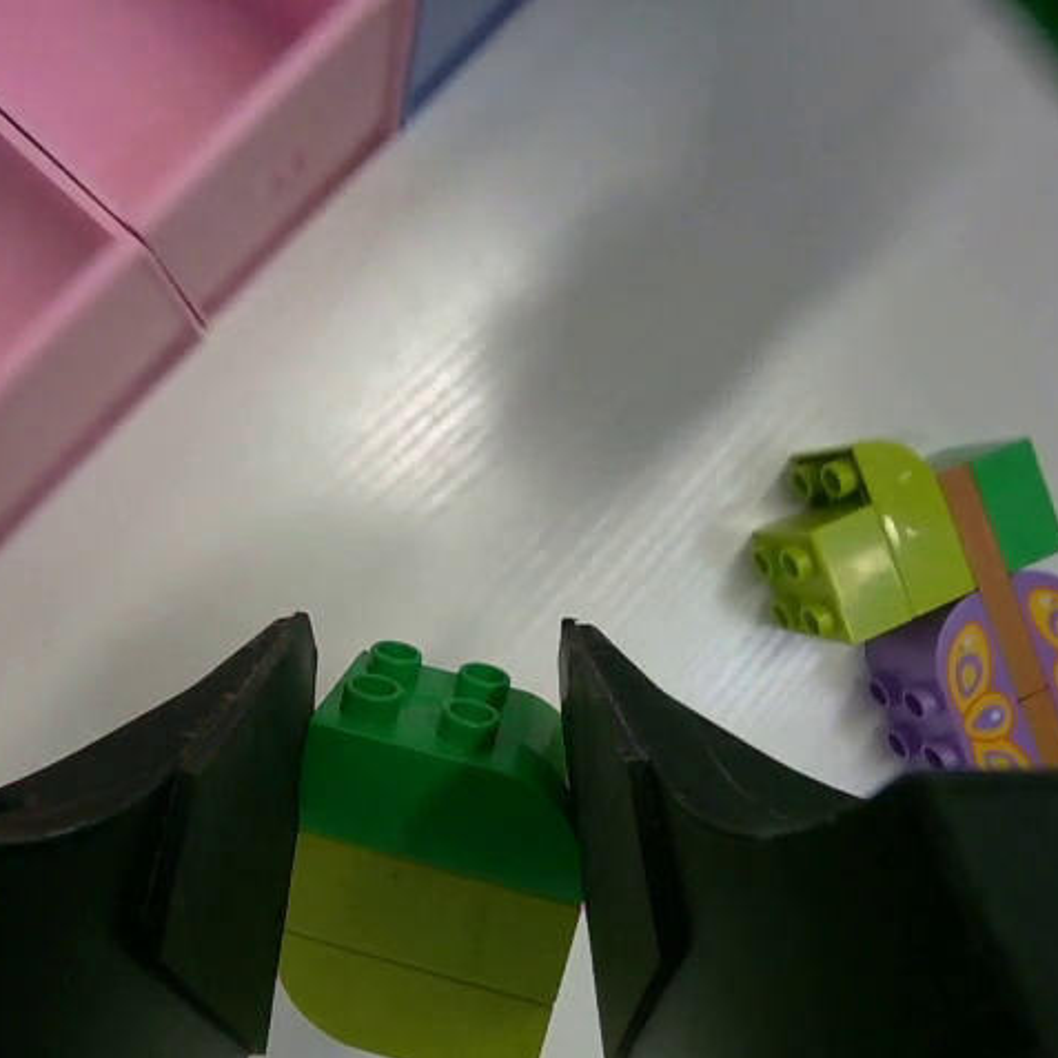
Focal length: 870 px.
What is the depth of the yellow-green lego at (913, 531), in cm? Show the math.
Actual span ≈ 5.0 cm
Edge pixels: (836, 450), (970, 592)
Span in pixels = √((970 − 836)² + (592 − 450)²) = 195 px
Distance from the camera = focal length × actual span / span in pixels = 870 × 5.0 / 195 = 22.3 cm
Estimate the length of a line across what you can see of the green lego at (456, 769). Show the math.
Actual span ≈ 3.5 cm
Edge pixels: (430, 864), (486, 665)
Span in pixels = √((486 − 430)² + (864 − 665)²) = 207 px
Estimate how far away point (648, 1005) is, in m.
0.077
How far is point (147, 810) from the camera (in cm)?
7.3
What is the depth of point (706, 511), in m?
0.244
